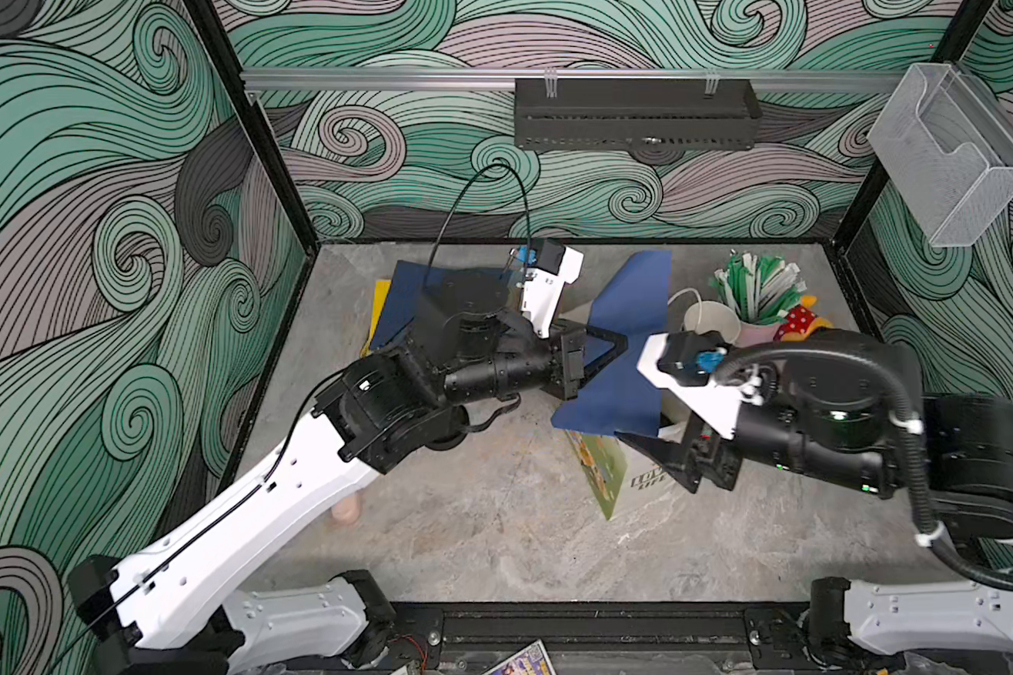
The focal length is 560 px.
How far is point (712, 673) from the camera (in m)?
0.724
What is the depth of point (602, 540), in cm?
83.5
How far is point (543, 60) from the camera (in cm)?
96.6
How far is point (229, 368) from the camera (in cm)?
97.4
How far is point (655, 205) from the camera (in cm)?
121.9
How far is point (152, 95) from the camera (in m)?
0.793
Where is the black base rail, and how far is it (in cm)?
(709, 635), 76.1 cm
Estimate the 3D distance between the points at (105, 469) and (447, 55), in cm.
77.7
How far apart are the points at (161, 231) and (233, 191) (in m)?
0.203
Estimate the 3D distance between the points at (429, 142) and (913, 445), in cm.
96.4
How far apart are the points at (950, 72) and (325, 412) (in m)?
1.040
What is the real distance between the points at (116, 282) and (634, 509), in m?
0.785
